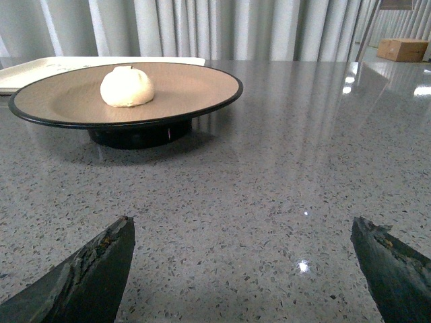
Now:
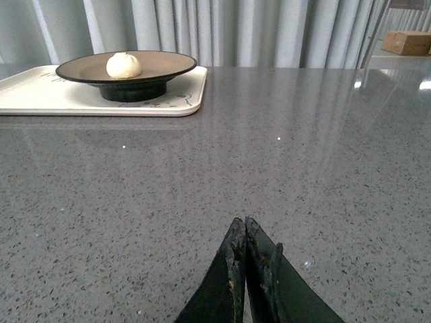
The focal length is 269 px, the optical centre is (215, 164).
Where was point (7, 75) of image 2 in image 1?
[12, 65]
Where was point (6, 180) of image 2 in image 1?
[19, 141]
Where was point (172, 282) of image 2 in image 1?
[172, 209]
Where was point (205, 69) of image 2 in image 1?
[203, 61]
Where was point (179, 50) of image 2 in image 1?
[178, 43]
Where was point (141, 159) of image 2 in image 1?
hidden
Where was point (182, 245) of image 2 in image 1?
[180, 186]
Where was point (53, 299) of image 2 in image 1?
[68, 219]
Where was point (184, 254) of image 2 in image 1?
[183, 191]
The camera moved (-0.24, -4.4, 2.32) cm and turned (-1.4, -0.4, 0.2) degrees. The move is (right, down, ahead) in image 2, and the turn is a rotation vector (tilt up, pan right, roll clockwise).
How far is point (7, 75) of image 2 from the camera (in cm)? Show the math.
In image 1: (12, 65)
Lens distortion: small
With the camera's turn undone = (12, 65) rotated by (1.4, 0.4, -0.2) degrees = (13, 59)
Shift in y = 59 - 75 = -16 px
Pixels from centre = 59 - 164 = -105 px
Depth = (focal length × move down - pixels from centre × move ahead) / shift = (269 × (-4.4) - (-105) × 2.32) / (-16) = (-1183.6 - (-243.6)) / (-16) = -940 / (-16) = 58.8 cm
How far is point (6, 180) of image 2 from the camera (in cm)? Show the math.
In image 1: (19, 141)
Lens distortion: small
With the camera's turn undone = (19, 141) rotated by (1.4, 0.4, -0.2) degrees = (21, 135)
Shift in y = 135 - 180 = -45 px
Pixels from centre = 135 - 164 = -29 px
Depth = (focal length × move down - pixels from centre × move ahead) / shift = (269 × (-4.4) - (-29) × 2.32) / (-45) = (-1183.6 - (-67.28)) / (-45) = -1116.32 / (-45) = 24.8 cm
